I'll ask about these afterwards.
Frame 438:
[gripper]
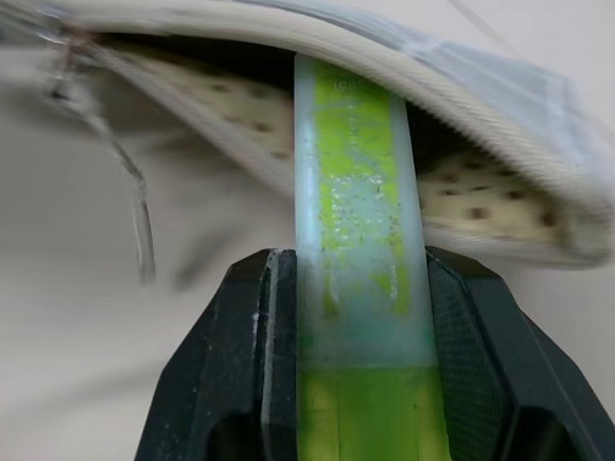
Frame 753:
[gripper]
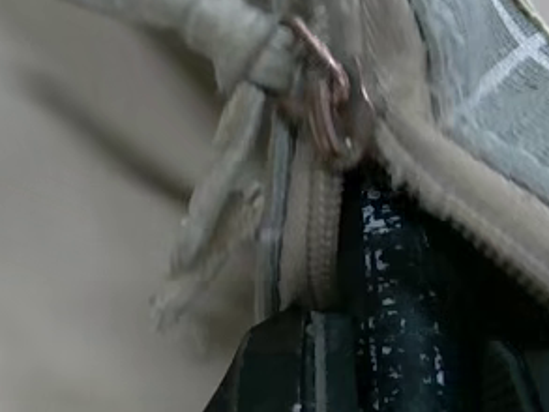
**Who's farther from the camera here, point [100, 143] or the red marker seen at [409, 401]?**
The more distant is point [100, 143].

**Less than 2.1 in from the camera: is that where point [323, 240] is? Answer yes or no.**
no

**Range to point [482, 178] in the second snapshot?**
That's 3 in.

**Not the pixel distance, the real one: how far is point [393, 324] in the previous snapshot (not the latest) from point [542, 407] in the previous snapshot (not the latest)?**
It comes to 1 in.

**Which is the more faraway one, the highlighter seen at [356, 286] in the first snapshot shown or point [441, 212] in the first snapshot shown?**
Point [441, 212] in the first snapshot shown is farther.

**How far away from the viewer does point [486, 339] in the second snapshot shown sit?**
It's roughly 3 in from the lens.

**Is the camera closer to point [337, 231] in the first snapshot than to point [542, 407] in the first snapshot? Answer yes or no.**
no

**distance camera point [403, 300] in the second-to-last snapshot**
Estimated at 3 in.

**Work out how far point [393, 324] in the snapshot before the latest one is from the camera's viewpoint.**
It's about 3 in away.

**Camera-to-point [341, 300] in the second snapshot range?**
Point [341, 300] in the second snapshot sits about 3 in away.

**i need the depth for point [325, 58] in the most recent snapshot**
I'd estimate 3 in.

